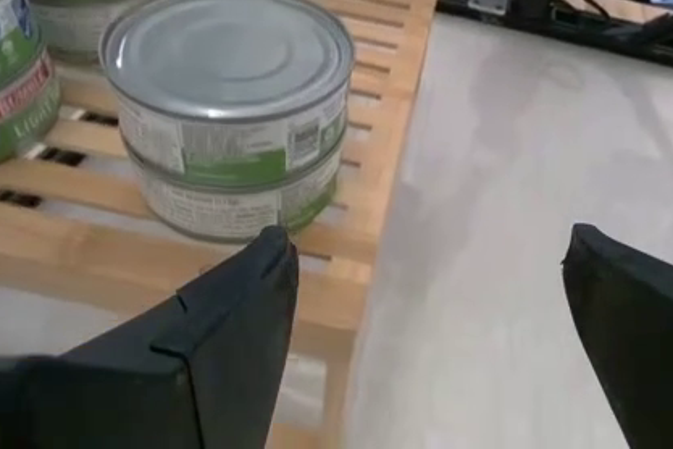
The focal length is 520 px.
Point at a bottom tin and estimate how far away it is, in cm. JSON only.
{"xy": [223, 215], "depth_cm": 19.3}
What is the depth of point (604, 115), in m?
0.589
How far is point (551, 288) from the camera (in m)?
0.415
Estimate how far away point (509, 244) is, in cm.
44.1
